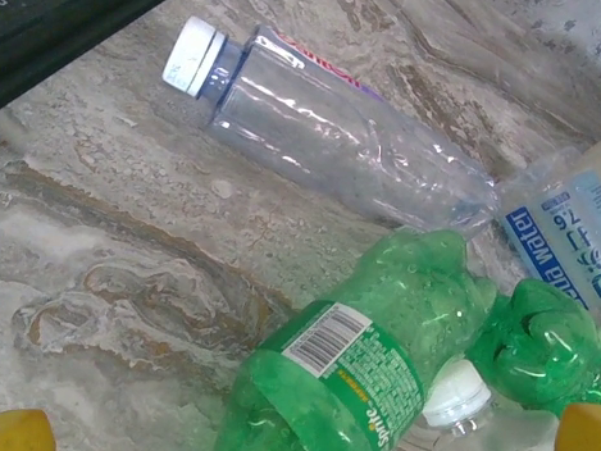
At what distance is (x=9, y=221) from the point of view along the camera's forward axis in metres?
0.187

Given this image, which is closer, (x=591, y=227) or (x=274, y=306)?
(x=274, y=306)

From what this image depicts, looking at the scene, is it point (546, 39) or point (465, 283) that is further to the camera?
point (546, 39)

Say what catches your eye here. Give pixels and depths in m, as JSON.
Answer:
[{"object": "green bottle", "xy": [353, 387], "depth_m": 0.164}]

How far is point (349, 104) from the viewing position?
23.7 cm

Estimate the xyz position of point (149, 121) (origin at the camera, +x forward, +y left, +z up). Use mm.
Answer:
(240, 72, 49)

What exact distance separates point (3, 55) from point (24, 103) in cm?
2.7

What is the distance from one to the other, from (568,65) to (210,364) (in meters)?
0.521

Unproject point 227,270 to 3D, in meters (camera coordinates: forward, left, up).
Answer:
(0.225, 0.033, -0.021)

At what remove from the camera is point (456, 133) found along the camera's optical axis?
373 mm

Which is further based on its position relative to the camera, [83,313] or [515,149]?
[515,149]

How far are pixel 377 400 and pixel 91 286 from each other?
0.115 meters

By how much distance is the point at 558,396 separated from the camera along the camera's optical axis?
24.2cm

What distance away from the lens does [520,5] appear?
546 mm

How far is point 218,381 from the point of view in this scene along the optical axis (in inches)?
7.92

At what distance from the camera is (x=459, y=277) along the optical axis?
0.210 metres

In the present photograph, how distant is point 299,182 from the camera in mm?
258

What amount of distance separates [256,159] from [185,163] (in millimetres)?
35
